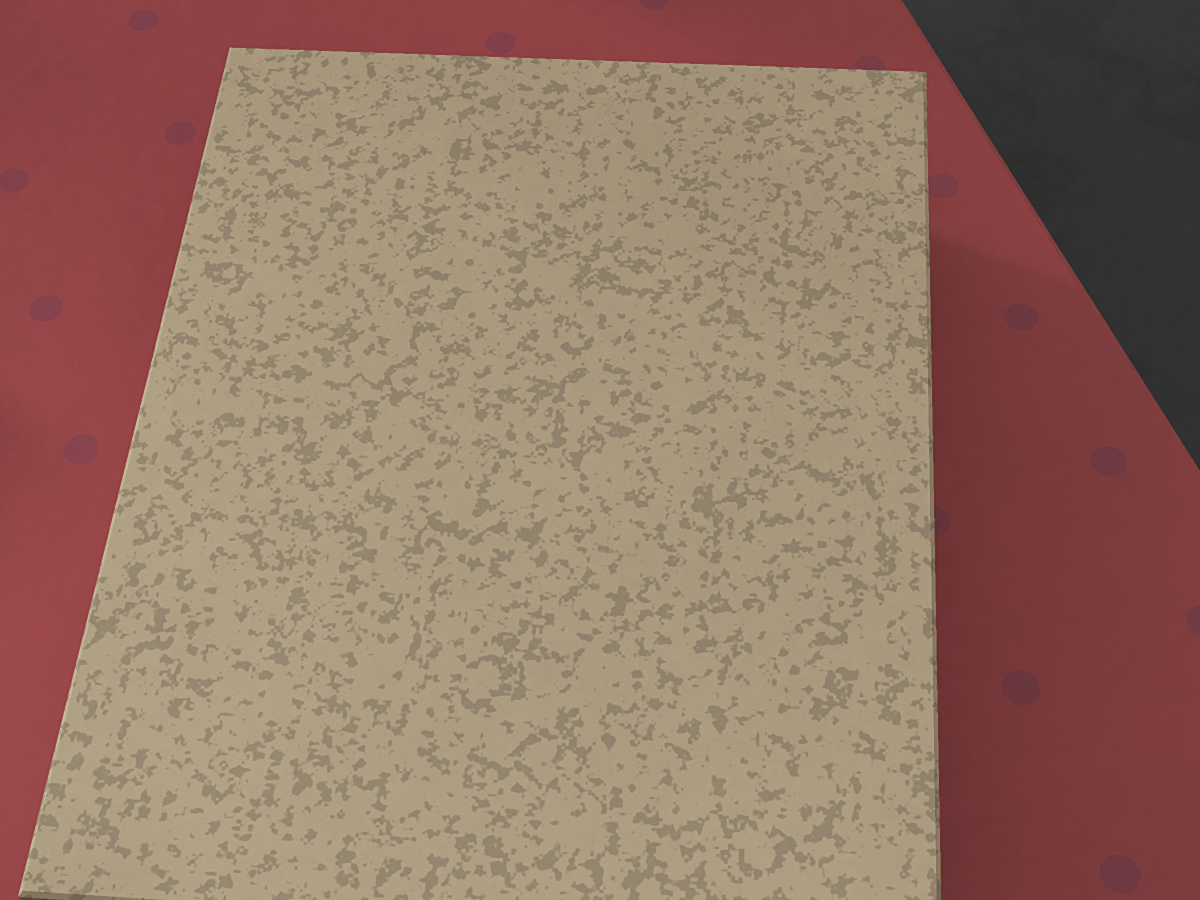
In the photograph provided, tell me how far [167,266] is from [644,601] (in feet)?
0.545

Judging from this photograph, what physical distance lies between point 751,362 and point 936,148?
0.119 m

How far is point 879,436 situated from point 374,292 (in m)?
0.101

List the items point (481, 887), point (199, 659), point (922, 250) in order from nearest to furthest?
point (481, 887), point (199, 659), point (922, 250)

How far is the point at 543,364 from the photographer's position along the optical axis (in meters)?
0.362

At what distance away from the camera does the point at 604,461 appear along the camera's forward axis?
35.0 centimetres

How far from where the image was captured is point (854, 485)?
13.59 inches

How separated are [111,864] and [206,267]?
0.122 m

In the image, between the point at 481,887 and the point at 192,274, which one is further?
the point at 192,274

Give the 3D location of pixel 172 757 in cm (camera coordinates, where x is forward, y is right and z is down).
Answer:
(32.1, -7.1, 5.1)

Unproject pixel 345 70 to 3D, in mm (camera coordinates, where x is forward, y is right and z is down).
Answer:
(404, -53, -80)

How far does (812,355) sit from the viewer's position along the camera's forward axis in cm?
36.1

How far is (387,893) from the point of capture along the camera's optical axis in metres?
0.307

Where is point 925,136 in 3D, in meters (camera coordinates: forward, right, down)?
(0.390, 0.066, -0.063)

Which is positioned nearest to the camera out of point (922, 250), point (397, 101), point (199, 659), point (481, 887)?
point (481, 887)

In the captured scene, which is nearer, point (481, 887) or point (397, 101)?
point (481, 887)

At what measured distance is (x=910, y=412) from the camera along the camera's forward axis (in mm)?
353

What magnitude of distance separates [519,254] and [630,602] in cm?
8.0

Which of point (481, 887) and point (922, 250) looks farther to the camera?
point (922, 250)

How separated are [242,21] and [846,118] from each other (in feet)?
0.562

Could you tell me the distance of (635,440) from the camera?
1.154 ft

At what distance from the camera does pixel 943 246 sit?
1.435 feet

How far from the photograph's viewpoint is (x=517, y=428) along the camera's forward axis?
35.4cm
